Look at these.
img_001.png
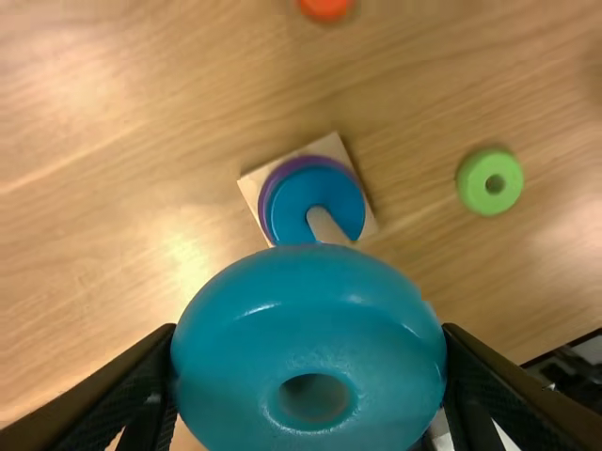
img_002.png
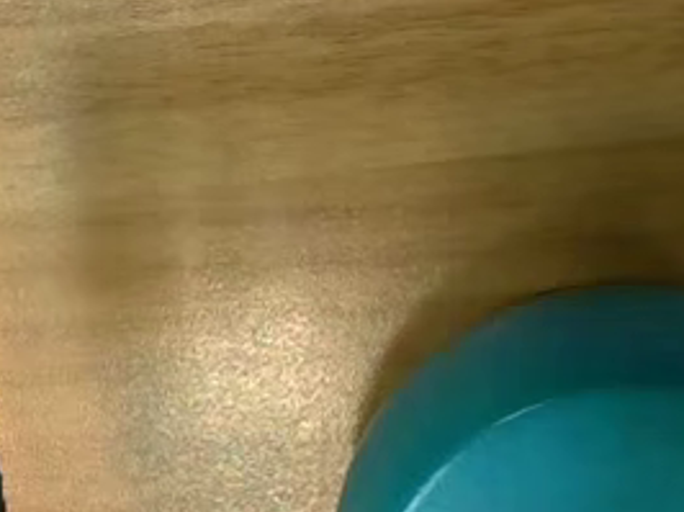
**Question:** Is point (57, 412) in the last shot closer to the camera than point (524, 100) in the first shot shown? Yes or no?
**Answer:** Yes.

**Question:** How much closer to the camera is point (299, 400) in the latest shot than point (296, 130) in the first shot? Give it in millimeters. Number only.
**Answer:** 166

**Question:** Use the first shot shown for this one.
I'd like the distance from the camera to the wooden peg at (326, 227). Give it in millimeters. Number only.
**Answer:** 202

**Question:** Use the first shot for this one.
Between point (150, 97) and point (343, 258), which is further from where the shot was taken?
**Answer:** point (150, 97)

